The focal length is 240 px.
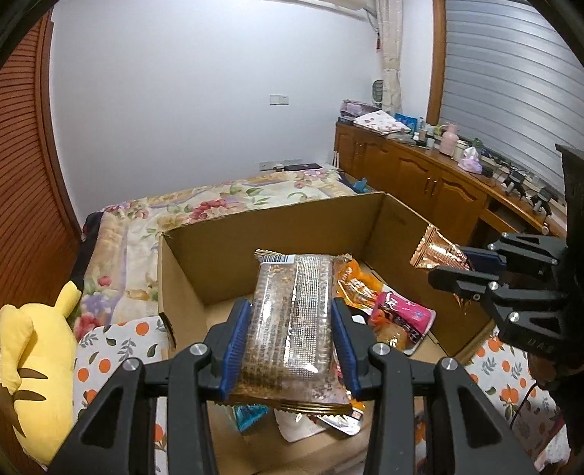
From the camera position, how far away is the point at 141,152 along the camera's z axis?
1489 mm

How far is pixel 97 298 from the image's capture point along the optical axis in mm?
474

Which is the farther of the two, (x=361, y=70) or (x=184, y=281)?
(x=361, y=70)

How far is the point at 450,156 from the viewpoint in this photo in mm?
1312

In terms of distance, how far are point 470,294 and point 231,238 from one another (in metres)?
0.234

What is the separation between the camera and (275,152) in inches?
79.33

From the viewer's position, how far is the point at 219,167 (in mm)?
1876

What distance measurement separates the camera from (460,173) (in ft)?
3.514

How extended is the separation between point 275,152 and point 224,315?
194.2 centimetres

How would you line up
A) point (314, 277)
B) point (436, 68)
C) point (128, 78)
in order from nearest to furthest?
point (314, 277)
point (128, 78)
point (436, 68)

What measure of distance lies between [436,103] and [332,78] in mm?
943

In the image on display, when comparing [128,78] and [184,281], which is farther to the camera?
[128,78]

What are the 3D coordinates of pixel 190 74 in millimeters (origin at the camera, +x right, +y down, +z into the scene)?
(-753, -1219, 1319)

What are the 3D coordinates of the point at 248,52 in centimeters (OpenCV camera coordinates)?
(-33.6, -143.9, 138.8)

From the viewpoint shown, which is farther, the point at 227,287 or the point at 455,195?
the point at 455,195

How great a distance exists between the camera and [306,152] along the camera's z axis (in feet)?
7.040

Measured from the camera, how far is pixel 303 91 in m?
1.762

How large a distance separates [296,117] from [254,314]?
209.0 cm

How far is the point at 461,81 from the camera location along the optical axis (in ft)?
3.712

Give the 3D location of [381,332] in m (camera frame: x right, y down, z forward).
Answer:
(0.104, 0.110, 0.244)

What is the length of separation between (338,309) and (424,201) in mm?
1564

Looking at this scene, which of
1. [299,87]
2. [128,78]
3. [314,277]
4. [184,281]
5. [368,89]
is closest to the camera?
[314,277]

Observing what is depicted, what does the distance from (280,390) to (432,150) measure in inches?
72.76
